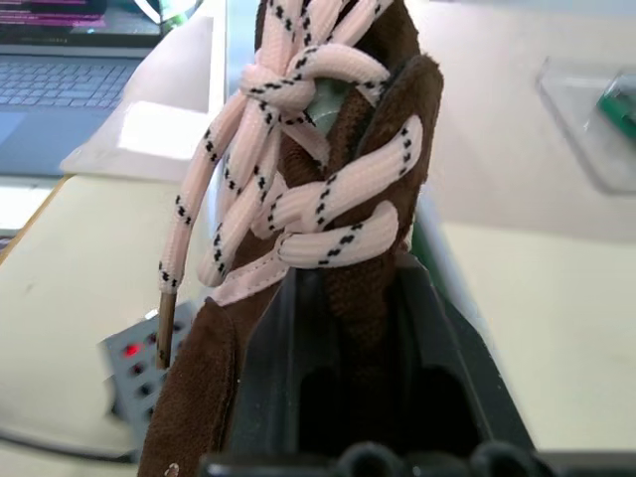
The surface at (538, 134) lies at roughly 31.2 centimetres from the camera.
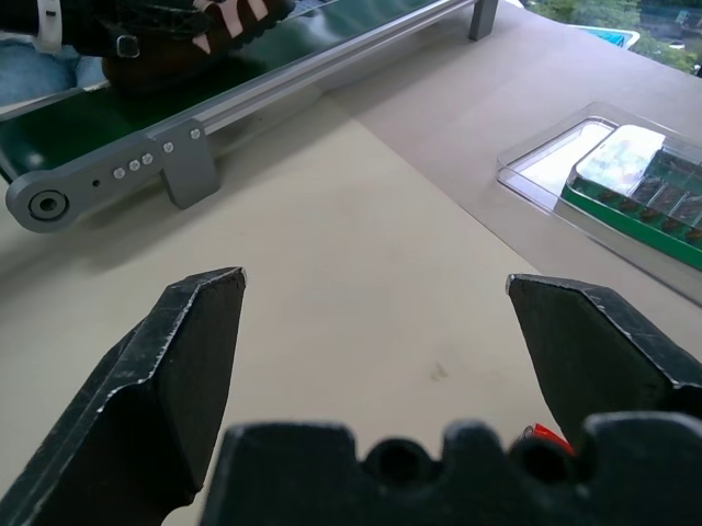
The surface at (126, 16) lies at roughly 29.2 centimetres from the camera.
